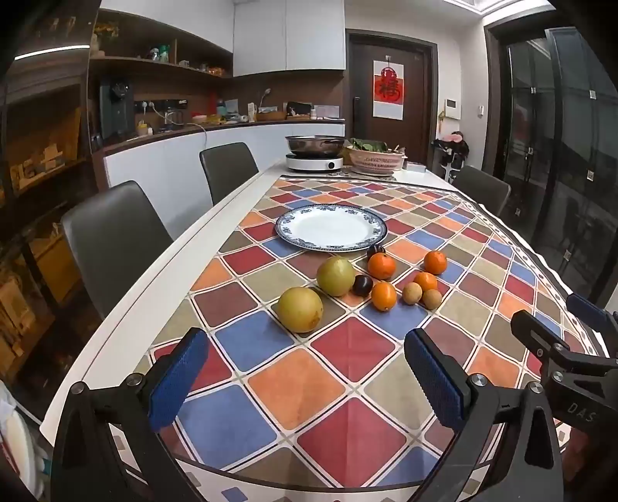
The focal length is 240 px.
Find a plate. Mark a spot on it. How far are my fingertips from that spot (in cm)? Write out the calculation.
Where the fingertips would meet: at (306, 324), depth: about 13.1 cm
Plate: at (320, 227), depth: about 46.7 cm
Ahead = object depth - fingertip depth = 46.7 - 13.1 = 33.6 cm
Right of the fingertips: about 2.8 cm
Down from the fingertips: about -10.4 cm
Total distance = sqrt(ahead^2 + right^2 + down^2) = sqrt(33.6^2 + 2.8^2 + (-10.4)^2) = 35.3 cm
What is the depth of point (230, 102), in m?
1.939
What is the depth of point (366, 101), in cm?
200.3
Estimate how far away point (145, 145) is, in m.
0.774
